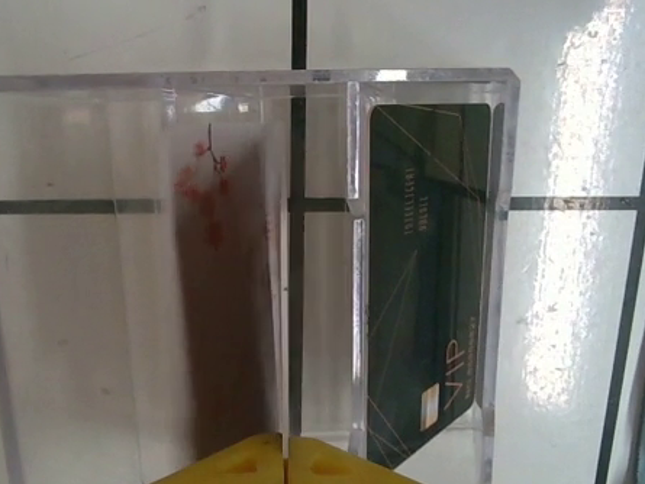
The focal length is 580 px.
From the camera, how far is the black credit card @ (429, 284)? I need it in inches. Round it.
5 in
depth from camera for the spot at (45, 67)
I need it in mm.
145 mm
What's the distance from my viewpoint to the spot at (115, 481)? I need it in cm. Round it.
17 cm
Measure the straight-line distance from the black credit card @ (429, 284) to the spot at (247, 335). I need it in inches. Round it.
2 in
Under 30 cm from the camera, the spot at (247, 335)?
yes
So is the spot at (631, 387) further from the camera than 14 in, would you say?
no
